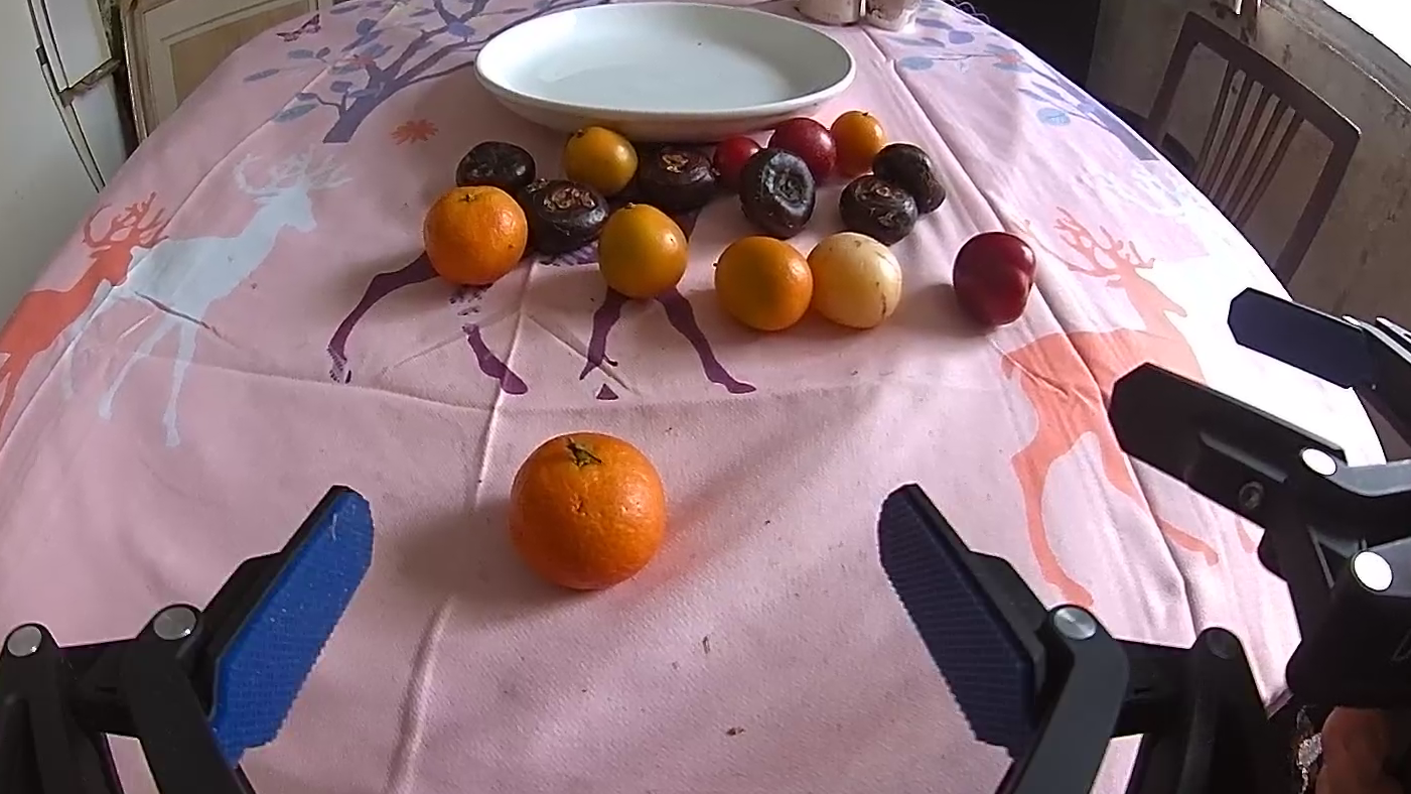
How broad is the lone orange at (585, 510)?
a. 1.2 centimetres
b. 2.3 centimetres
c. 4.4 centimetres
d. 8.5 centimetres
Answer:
c
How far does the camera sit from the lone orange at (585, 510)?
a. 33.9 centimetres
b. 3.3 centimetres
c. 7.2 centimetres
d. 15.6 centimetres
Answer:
d
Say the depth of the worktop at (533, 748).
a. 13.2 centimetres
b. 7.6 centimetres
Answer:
a
